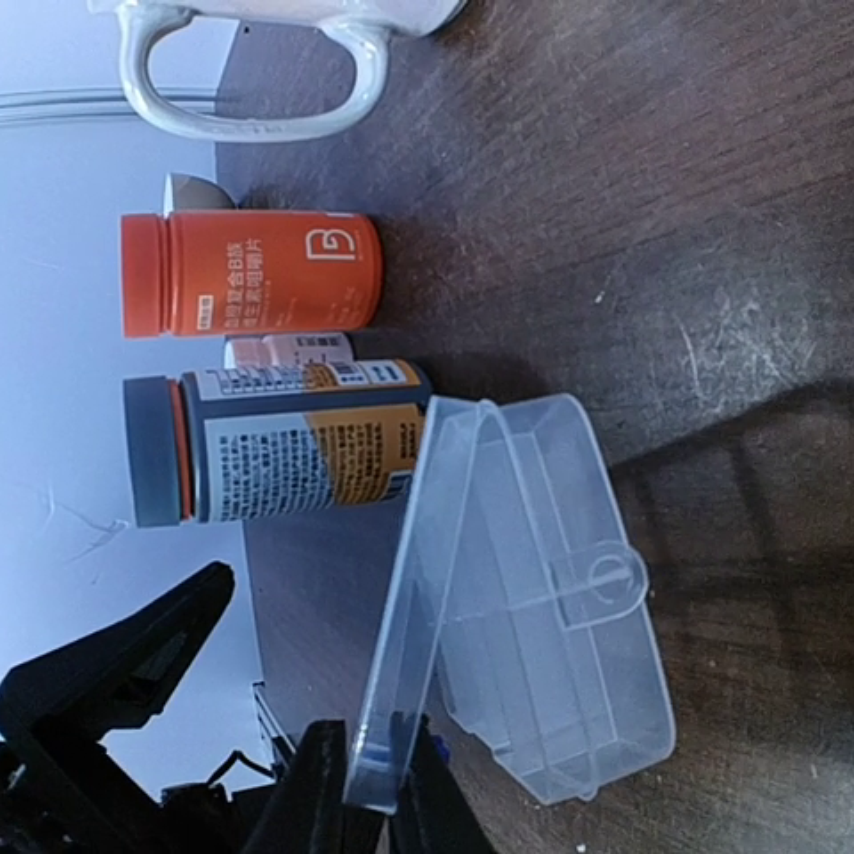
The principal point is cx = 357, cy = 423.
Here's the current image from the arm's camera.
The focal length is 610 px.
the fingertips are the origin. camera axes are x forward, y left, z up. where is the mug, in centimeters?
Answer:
7.4, 0.0, 18.3
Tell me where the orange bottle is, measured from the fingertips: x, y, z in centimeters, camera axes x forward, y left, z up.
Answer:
12.6, 6.0, 11.2
